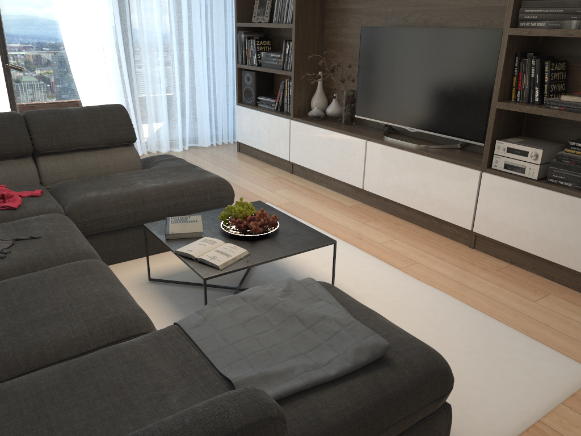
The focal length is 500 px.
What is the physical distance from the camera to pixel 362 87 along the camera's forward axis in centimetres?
398

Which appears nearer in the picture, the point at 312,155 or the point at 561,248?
the point at 561,248

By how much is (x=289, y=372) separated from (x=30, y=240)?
56.3 inches

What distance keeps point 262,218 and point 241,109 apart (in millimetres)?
2969

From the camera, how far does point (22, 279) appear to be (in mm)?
1862

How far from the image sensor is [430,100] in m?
3.47

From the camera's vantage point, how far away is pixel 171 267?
112 inches

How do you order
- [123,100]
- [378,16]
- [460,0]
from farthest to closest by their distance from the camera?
1. [123,100]
2. [378,16]
3. [460,0]

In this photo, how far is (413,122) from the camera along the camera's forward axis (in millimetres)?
3630

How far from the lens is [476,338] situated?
7.40ft

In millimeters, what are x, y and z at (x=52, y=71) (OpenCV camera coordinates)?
(-2310, -1423, 4883)

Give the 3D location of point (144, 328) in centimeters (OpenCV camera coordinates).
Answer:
(-48, 36, 164)

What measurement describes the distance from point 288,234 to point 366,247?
0.87 metres

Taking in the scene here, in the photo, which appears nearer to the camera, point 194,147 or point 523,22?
point 523,22

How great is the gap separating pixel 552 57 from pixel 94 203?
2.66 metres

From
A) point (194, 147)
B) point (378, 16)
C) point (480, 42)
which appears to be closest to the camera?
point (480, 42)

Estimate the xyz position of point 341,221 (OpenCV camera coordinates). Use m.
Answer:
(0.36, 0.03, 3.60)

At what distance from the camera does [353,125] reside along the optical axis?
423 cm

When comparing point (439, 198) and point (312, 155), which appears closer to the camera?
point (439, 198)

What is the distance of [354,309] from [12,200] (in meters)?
1.93

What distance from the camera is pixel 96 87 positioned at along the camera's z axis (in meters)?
4.59

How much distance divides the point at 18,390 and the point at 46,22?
441 cm

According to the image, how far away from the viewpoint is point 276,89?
521 centimetres
